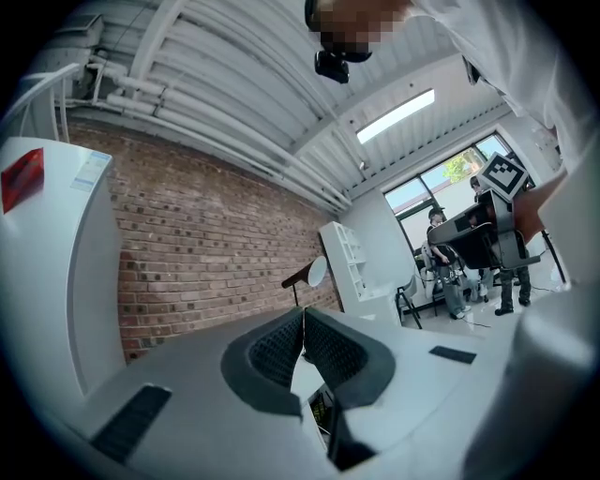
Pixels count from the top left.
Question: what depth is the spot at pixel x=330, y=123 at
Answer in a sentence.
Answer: It's roughly 137 centimetres from the lens.

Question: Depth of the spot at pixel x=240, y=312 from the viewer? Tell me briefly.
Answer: 87 centimetres, roughly.

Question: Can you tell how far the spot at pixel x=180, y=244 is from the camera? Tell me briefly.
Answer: Somewhere near 74 centimetres.

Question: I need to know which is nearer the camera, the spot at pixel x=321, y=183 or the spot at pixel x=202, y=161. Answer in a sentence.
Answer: The spot at pixel x=202, y=161 is closest.

